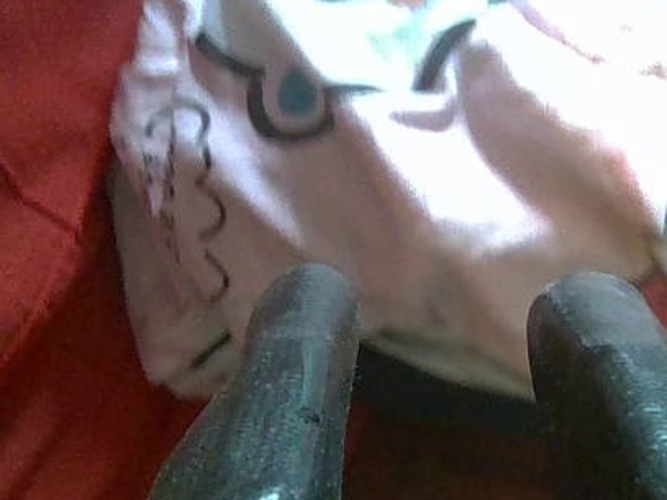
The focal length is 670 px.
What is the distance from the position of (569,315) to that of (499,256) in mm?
139

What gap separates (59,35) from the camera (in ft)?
1.10

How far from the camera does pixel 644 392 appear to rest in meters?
0.06

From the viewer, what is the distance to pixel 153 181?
0.33 metres

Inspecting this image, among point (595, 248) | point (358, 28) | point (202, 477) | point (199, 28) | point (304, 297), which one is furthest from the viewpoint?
point (199, 28)

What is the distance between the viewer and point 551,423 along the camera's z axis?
8.8 cm

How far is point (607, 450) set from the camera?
6.5 cm

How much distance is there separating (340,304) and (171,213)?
0.24 m

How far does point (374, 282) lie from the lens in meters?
0.26

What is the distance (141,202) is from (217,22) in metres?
0.10

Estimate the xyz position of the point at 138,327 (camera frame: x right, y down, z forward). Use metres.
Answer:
(-0.114, 0.046, 0.403)

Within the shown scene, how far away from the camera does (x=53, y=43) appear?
33.2 cm

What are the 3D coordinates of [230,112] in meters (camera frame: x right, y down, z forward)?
(-0.043, -0.058, 0.289)

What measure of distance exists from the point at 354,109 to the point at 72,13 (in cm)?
18.0

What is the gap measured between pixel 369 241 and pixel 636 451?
0.640 ft

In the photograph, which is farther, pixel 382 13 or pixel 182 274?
pixel 182 274

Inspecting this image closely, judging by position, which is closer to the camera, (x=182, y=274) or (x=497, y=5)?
(x=497, y=5)

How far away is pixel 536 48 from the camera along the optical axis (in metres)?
0.22

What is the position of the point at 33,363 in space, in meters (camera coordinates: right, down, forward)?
(-0.154, 0.059, 0.357)

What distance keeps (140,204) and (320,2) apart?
168mm

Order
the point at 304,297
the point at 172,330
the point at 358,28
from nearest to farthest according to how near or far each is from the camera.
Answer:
the point at 304,297, the point at 358,28, the point at 172,330

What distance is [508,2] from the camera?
23.2 cm
